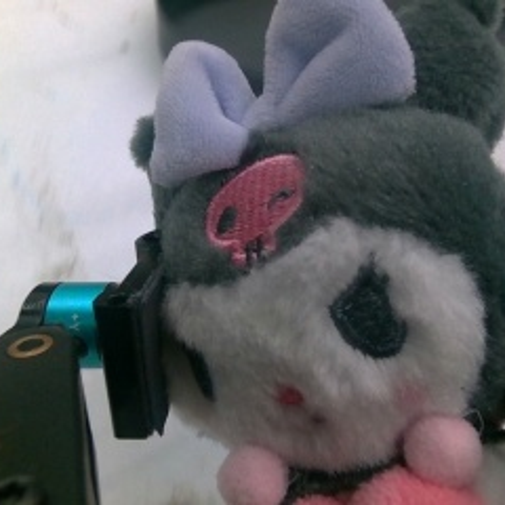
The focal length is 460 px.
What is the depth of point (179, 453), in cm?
16.6
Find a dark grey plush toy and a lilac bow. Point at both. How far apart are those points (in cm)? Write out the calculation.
Dark grey plush toy: at (350, 255), depth ~ 7.2 cm
Lilac bow: at (337, 47), depth ~ 7.5 cm
Offset in the image plane ~ 3.4 cm
Depth offset = 7.5 - 7.2 = 0.3 cm
Distance = sqrt(offset in the image plane**2 + depth offset**2) = sqrt(3.4**2 + 0.3**2) = 3.4 cm
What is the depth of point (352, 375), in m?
0.07
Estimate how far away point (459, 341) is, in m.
0.07
